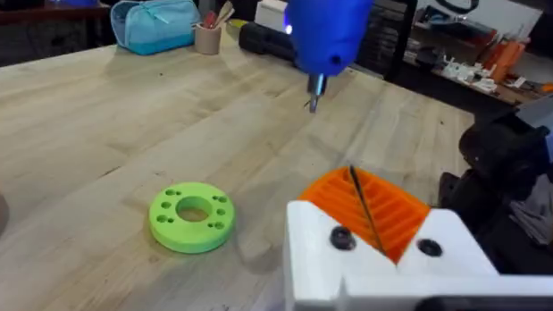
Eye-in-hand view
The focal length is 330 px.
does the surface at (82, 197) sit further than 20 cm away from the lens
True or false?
true
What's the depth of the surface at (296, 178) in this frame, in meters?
It's about 0.460 m away.
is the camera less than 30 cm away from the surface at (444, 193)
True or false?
false
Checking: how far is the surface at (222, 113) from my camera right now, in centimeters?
Estimated at 56.3 cm.
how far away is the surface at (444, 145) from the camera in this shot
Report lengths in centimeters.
Approximately 65.9 cm.
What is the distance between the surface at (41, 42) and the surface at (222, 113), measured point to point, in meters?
Roughly 2.414 m in a straight line.
